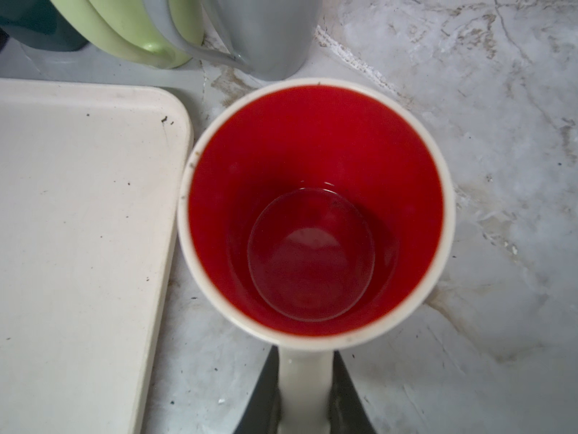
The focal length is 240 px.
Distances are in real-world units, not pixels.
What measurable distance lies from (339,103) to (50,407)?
20.6 centimetres

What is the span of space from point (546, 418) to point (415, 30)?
25.7 cm

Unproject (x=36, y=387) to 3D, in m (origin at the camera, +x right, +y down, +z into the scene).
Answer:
(-0.137, 0.087, 0.142)

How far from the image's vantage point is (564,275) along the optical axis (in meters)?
0.142

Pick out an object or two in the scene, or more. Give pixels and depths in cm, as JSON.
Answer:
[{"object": "grey mug", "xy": [270, 37], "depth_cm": 14.1}]

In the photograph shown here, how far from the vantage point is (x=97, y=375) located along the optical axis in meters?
0.142

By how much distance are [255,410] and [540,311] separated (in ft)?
0.587

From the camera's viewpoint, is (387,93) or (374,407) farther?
(387,93)

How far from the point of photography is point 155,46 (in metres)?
0.165

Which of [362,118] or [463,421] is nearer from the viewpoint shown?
[362,118]

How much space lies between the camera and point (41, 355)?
146 millimetres

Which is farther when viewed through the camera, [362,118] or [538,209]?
[538,209]

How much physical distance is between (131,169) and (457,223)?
0.722 feet

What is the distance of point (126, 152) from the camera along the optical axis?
17.4cm

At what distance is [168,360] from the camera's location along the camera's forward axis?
14.4 centimetres

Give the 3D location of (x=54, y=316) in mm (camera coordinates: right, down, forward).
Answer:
(-136, 54, 151)

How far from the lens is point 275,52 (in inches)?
6.03

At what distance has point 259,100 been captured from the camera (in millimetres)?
88
